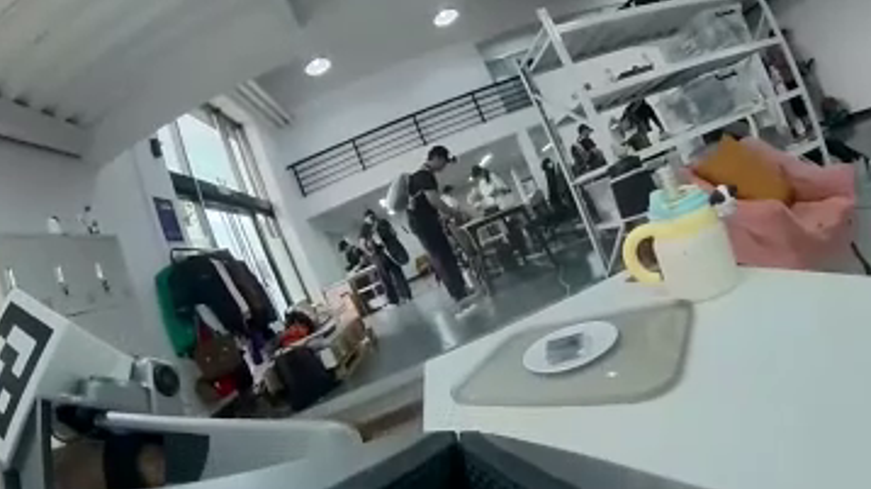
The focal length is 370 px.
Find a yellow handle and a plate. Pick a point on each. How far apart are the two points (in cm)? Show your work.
Yellow handle: at (641, 234), depth: about 58.7 cm
Plate: at (597, 336), depth: about 54.4 cm
Difference across the image: about 18.5 cm
Depth difference = 58.7 - 54.4 = 4.3 cm
Total distance = sqrt(difference across the image^2 + depth difference^2) = sqrt(18.5^2 + 4.3^2) = 19.0 cm
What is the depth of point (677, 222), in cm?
50.4
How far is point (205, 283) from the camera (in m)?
2.545
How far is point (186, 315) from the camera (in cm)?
240.3
